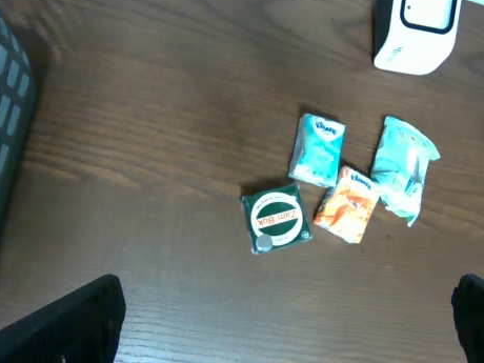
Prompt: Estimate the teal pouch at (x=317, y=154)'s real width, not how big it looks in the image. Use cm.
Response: roughly 5.2 centimetres

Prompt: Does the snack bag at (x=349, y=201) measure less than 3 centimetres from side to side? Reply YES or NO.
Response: NO

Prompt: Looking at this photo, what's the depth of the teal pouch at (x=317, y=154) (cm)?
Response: roughly 37.6 centimetres

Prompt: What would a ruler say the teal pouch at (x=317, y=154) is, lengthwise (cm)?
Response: roughly 7.4 centimetres

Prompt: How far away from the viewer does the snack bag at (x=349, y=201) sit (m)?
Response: roughly 0.379 metres

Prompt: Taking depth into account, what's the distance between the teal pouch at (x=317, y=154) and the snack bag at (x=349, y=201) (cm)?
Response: roughly 6.4 centimetres

